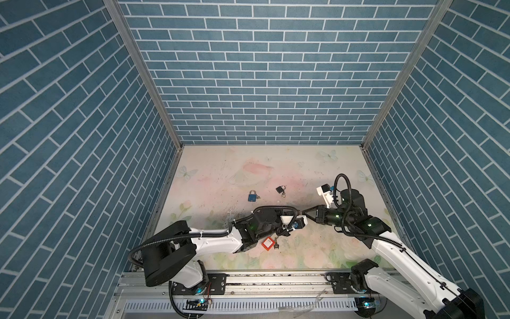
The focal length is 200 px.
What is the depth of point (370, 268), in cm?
64.9
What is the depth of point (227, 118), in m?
1.12
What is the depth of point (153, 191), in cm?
99.6
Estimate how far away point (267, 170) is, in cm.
111.1
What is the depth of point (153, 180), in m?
0.99
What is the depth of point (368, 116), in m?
1.11
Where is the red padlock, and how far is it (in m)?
(268, 243), 0.839 m
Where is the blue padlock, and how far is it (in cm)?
(252, 197), 99.2 cm
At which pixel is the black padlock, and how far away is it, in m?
(280, 189), 1.023 m
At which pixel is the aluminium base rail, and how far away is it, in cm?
(320, 294), 73.1 cm
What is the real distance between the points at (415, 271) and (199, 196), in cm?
88.5
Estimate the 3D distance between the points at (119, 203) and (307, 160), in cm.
92.8
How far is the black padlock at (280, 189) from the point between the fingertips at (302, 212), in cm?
27.4
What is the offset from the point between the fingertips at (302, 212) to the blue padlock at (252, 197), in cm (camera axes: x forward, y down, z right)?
22.8, -2.0, -21.3
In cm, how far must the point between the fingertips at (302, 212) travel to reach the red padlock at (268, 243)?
21.6
